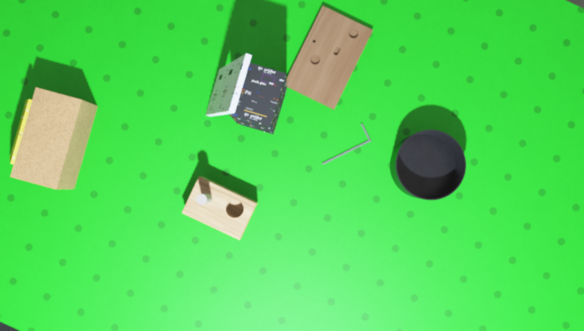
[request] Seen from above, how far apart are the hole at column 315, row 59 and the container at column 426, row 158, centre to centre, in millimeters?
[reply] 233
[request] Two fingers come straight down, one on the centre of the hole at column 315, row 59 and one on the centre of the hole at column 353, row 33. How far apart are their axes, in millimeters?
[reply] 72
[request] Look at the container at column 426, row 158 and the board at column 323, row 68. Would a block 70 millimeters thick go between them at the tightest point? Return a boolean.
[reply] True
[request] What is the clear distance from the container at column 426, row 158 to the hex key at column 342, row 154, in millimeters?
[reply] 37
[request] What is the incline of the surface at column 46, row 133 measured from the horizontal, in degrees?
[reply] 0
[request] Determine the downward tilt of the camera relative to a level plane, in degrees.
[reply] 88
